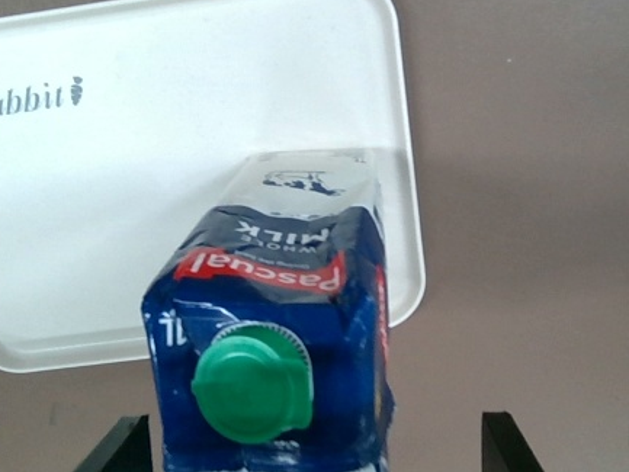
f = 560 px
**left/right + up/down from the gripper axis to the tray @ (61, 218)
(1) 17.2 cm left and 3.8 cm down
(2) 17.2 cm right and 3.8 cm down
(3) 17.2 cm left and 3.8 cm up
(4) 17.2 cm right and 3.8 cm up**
3

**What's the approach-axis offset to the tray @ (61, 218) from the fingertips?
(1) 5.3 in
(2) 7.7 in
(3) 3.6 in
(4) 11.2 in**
2

